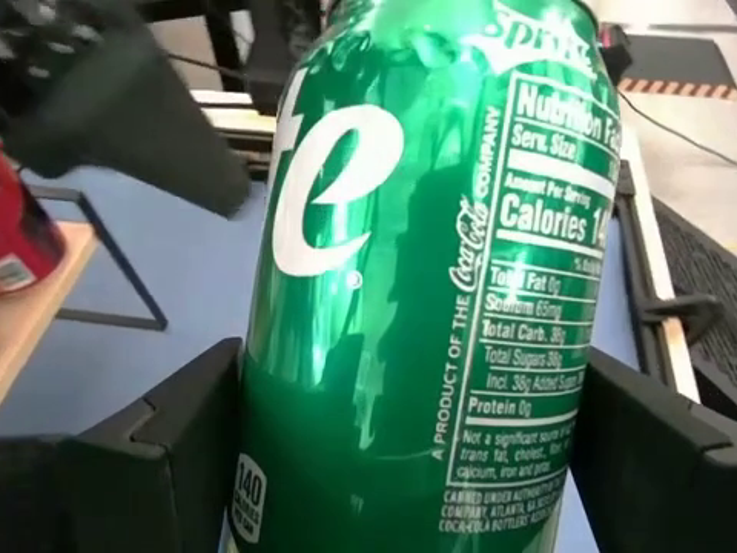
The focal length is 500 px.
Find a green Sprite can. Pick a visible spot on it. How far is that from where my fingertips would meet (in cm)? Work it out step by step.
Where the fingertips would meet: at (402, 364), depth: about 10.9 cm
Green Sprite can: at (447, 151), depth: about 7.1 cm
Ahead = object depth - fingertip depth = 7.1 - 10.9 = -3.8 cm
Right of the fingertips: about 0.3 cm
Down from the fingertips: about -3.7 cm
Straight-line distance = sqrt(ahead^2 + right^2 + down^2) = sqrt((-3.8)^2 + 0.3^2 + (-3.7)^2) = 5.3 cm
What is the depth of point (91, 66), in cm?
13.3
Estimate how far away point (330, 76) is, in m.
0.08
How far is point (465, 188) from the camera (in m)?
0.07
